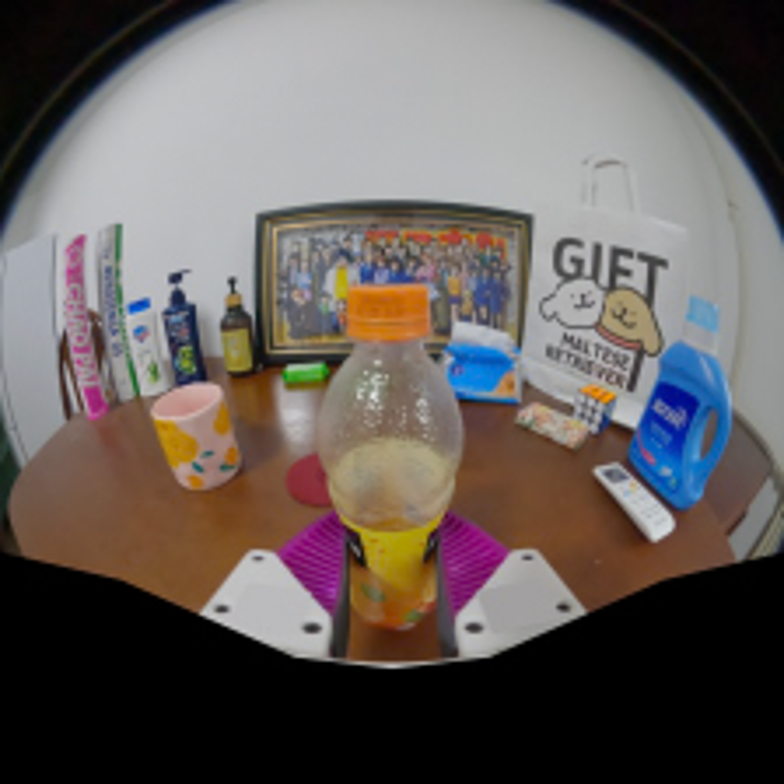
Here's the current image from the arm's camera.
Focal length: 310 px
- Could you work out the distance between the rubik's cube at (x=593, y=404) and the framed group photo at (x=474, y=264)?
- Approximately 38.9 cm.
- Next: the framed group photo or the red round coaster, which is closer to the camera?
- The red round coaster.
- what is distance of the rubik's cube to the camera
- Approximately 39.2 cm.
